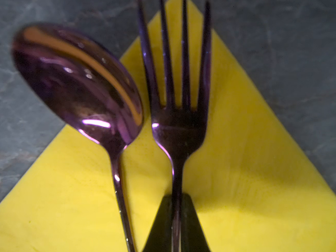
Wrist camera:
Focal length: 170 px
How far is the napkin at (260, 165) laterally from where the fingertips are, in cm? Approximately 3.9 cm to the right.
What vertical correction in the tool frame aligns the tool tip with the napkin at (260, 165), in cm? About 3.0 cm up.
Compute the depth of the napkin at (260, 165) in camera coordinates. (Unit: cm) 7.8 cm.
